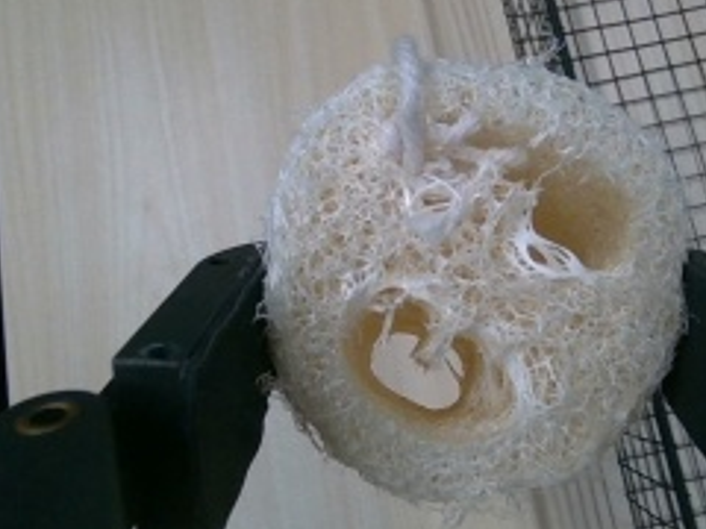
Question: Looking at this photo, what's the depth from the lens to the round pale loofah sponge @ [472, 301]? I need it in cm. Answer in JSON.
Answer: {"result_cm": 7.1}

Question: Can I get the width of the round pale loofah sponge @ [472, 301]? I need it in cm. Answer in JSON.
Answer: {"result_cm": 5.0}

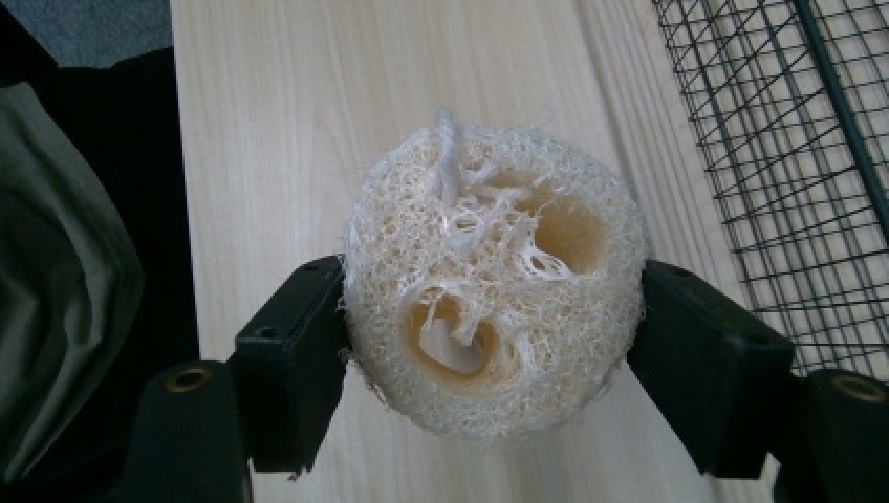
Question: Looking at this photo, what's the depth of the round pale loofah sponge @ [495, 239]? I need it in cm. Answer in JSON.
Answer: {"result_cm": 7.2}

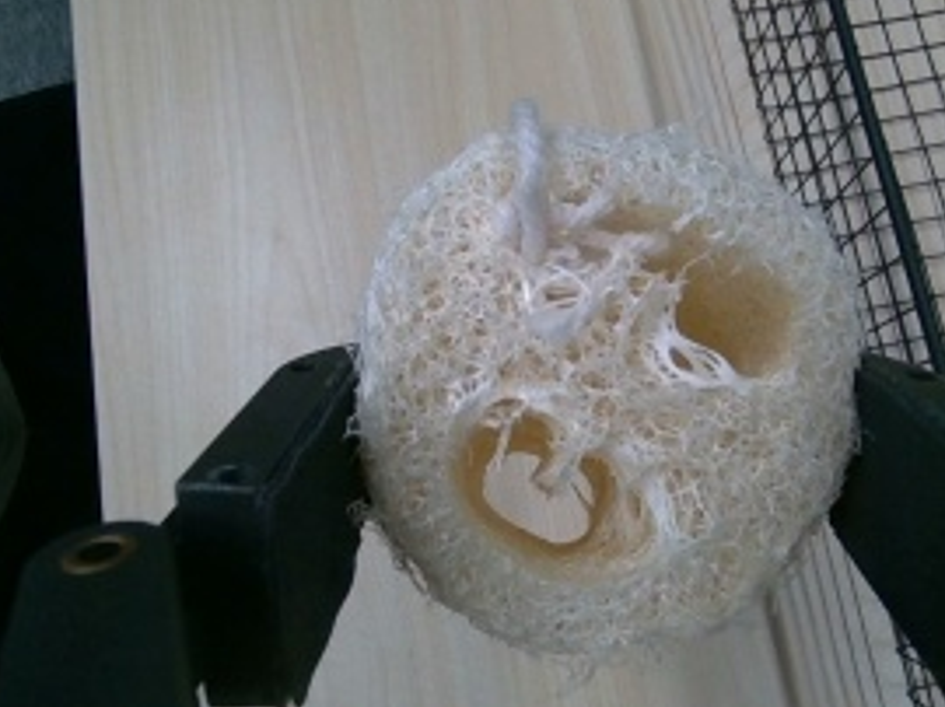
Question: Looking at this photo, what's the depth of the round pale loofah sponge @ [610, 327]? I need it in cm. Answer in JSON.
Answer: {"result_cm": 7.2}

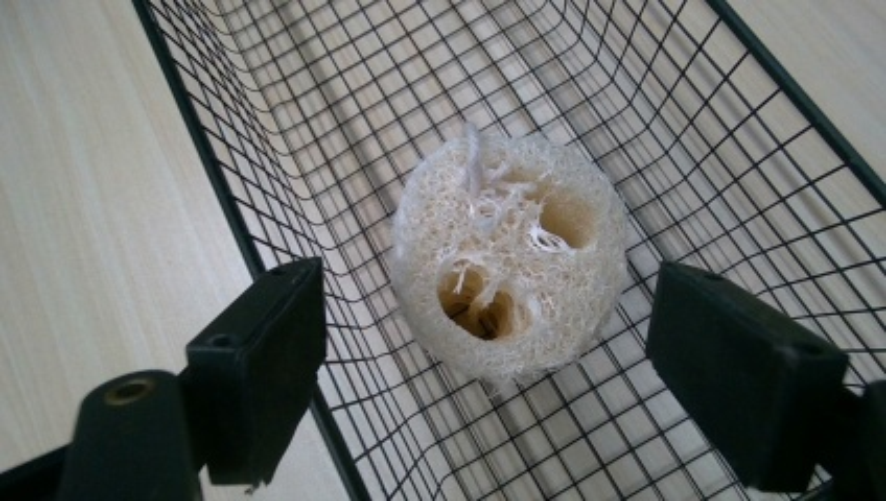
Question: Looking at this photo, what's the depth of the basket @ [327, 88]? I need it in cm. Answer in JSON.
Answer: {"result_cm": 22.2}

